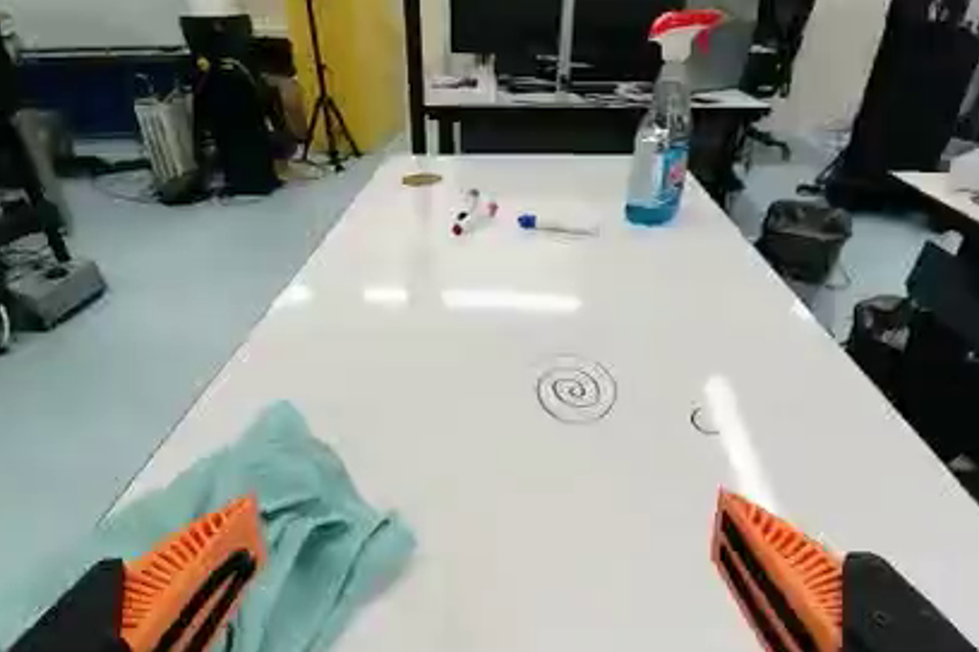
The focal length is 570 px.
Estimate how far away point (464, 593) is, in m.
0.326
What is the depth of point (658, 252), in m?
0.767
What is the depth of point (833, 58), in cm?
431.9
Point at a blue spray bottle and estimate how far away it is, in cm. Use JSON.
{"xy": [658, 142], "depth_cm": 79.2}
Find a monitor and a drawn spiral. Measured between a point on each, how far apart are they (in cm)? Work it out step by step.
Monitor: pixel (569, 1), depth ≈ 177.9 cm
Drawn spiral: pixel (574, 391), depth ≈ 50.2 cm
Gap in the image plane ≈ 122.2 cm
Depth gap = 177.9 - 50.2 = 127.7 cm
Straight-line distance = √(gap in the image plane² + depth gap²) = √(122.2² + 127.7²) = 176.7 cm
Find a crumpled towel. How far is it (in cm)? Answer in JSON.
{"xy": [313, 528], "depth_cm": 32.8}
